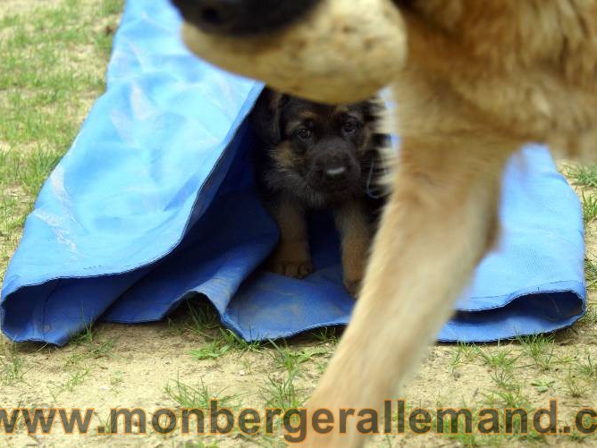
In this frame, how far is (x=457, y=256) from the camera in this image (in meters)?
1.98

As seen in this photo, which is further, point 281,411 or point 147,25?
point 147,25

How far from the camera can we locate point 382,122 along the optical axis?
2260 millimetres

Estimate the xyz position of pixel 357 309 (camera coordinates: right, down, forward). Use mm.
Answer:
(136, 196, 1928)

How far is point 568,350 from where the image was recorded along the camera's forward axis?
313 centimetres

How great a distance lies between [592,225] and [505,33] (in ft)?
8.72

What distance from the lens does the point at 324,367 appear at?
3.12m

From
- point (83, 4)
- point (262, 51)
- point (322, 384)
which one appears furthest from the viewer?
point (83, 4)

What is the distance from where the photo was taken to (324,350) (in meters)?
3.24

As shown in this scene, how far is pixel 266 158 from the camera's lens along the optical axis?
4.11m

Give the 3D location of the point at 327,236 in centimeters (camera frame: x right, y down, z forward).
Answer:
(15, 7, 442)

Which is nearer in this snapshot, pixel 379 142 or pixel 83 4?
pixel 379 142

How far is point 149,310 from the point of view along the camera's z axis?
3.50 meters

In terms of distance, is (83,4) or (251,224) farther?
(83,4)

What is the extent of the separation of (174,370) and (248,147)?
5.03ft

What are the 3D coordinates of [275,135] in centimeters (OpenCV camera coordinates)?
(-11, -41, 396)

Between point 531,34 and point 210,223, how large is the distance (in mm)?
2586

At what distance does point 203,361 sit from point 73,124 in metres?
2.61

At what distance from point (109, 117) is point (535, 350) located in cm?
260

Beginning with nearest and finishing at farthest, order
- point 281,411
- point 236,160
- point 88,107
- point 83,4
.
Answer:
point 281,411
point 236,160
point 88,107
point 83,4

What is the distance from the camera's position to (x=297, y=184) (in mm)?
3924

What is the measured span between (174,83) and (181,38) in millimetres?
3628

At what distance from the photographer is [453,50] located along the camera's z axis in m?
1.65
